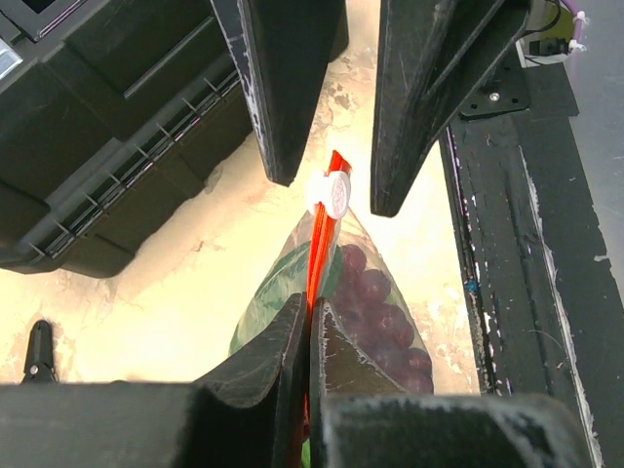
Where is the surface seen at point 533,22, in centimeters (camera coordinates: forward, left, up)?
(42.9, -23.4, 22.3)

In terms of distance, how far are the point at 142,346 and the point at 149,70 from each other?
0.834ft

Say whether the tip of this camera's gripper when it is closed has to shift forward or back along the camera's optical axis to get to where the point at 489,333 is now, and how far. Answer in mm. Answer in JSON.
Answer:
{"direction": "forward", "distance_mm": 203}

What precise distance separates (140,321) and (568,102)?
1.566 feet

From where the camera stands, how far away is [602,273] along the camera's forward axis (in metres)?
0.34

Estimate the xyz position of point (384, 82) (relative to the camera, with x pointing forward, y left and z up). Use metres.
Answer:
(0.104, -0.018, 0.038)

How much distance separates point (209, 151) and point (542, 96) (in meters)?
0.34

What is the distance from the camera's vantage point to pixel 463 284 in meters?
0.37

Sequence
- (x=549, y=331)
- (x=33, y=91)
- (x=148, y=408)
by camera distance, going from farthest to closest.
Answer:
1. (x=549, y=331)
2. (x=33, y=91)
3. (x=148, y=408)

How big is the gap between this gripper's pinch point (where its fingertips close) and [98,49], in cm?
25.7

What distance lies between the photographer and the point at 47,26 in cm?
28.6

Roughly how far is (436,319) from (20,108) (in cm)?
35.1

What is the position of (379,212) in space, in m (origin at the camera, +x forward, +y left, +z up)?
(0.129, -0.021, 0.007)

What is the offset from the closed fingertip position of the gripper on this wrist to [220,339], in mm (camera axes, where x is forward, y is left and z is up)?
(253, 86, -75)

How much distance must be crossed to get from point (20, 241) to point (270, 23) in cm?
30.6

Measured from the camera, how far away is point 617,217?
0.36 metres

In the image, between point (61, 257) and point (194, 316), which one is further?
point (194, 316)

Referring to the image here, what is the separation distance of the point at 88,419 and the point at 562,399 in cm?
37.8

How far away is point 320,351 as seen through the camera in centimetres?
9.3

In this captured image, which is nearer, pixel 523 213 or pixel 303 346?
pixel 303 346

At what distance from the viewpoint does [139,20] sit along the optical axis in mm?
303

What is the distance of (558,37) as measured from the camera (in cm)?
42.5

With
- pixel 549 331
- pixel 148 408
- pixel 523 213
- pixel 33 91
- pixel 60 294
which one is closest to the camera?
pixel 148 408

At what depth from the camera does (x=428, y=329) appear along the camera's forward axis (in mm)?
366

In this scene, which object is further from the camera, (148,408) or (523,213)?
(523,213)

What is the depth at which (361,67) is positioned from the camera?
47.6 cm

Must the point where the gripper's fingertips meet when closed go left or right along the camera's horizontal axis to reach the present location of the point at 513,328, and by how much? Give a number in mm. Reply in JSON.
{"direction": "right", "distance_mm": 171}
